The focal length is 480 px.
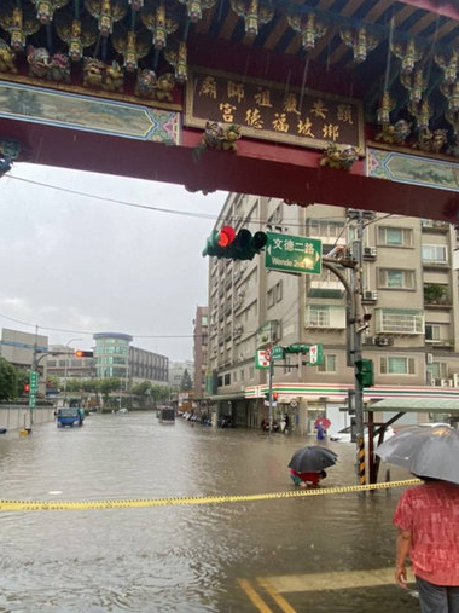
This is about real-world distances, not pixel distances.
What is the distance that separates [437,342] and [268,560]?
138 feet

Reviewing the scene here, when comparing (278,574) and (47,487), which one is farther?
(47,487)

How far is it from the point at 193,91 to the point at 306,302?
118 ft

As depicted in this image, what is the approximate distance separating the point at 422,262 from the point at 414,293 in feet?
10.8

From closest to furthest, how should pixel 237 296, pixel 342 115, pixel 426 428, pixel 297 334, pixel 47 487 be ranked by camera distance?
1. pixel 426 428
2. pixel 342 115
3. pixel 47 487
4. pixel 297 334
5. pixel 237 296

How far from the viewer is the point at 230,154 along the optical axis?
5.39 m

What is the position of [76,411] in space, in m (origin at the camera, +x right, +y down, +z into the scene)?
(-13.37, 9.23, 40.02)

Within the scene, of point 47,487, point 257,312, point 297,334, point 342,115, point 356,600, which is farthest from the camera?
point 257,312

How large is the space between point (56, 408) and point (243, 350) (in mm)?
26129

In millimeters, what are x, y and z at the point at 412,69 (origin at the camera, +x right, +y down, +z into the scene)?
(1841, -2372, 5538)

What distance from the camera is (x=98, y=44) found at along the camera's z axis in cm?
497

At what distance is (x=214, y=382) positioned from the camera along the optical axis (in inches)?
2736

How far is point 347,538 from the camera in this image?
7.30m

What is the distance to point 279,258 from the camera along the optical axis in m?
11.2

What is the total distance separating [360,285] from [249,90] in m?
8.90

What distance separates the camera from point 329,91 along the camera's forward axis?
19.6 ft

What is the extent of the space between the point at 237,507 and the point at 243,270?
5008cm

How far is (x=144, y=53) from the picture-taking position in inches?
196

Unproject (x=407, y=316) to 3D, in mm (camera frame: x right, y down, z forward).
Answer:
(14327, 1078, 40946)

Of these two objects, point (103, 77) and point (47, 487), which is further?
point (47, 487)

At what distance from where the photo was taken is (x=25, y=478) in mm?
11807

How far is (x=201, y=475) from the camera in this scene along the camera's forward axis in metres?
13.6

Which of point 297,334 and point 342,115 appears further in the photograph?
point 297,334
